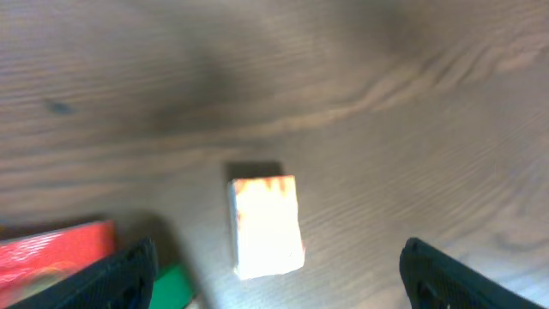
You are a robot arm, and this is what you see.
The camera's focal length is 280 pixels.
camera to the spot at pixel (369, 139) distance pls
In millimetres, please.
299 mm
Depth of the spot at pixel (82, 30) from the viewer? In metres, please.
0.238 m
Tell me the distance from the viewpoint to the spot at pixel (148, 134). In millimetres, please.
235 mm
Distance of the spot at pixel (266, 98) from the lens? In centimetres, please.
27.4 cm
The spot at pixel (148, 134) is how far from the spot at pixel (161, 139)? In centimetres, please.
1.1 cm
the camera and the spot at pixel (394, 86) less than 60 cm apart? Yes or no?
Yes
